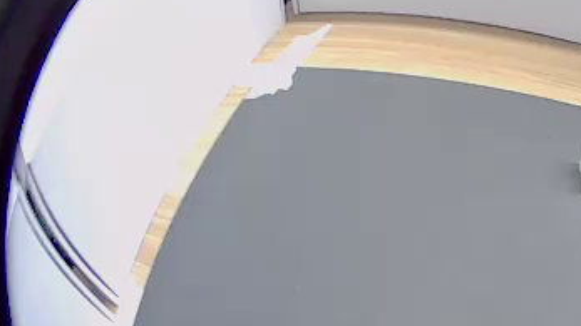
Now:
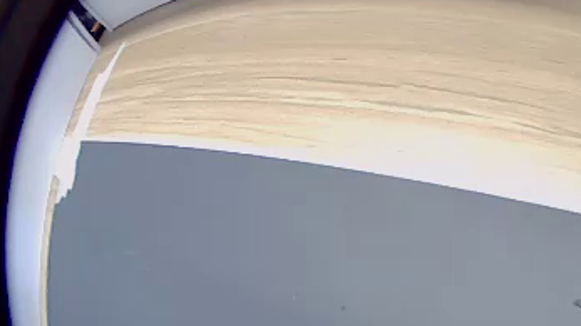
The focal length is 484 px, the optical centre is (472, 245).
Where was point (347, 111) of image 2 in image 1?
[536, 79]
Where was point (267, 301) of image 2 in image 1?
[509, 134]
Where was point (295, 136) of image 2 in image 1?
[513, 83]
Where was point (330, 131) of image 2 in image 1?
[530, 84]
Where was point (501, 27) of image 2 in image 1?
out of view
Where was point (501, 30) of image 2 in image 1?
out of view
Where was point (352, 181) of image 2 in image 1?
[544, 100]
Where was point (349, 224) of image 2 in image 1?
[546, 113]
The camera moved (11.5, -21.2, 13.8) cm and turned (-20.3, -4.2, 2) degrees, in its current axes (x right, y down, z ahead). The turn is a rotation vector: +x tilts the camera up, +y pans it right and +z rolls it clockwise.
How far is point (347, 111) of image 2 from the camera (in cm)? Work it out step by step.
Match in image 1: (536, 79)
Lens distortion: too large to triangulate
Depth ~ 15.7 cm
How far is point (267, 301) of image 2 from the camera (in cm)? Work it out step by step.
Match in image 1: (509, 134)
Lens distortion: too large to triangulate
Depth ~ 14.7 cm
